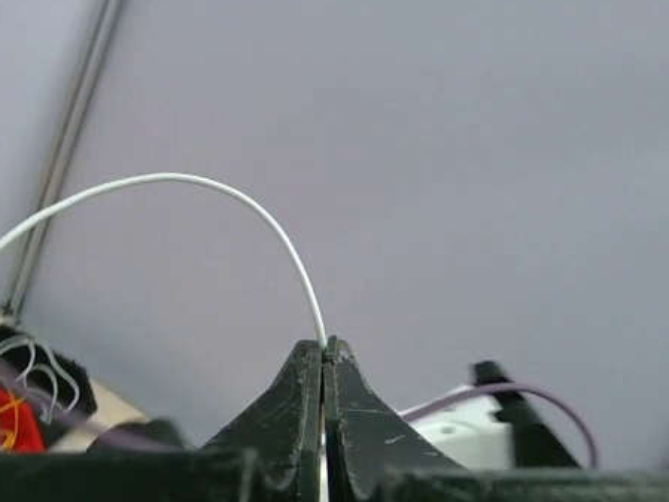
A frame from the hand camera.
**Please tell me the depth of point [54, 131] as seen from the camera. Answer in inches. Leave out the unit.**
36.6

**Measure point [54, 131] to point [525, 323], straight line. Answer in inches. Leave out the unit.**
30.7

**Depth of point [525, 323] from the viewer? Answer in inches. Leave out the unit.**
31.4

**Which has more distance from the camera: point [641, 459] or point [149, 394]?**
point [149, 394]

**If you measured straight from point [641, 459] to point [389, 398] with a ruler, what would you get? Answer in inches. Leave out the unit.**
13.9

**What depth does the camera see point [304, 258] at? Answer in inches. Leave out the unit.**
34.3

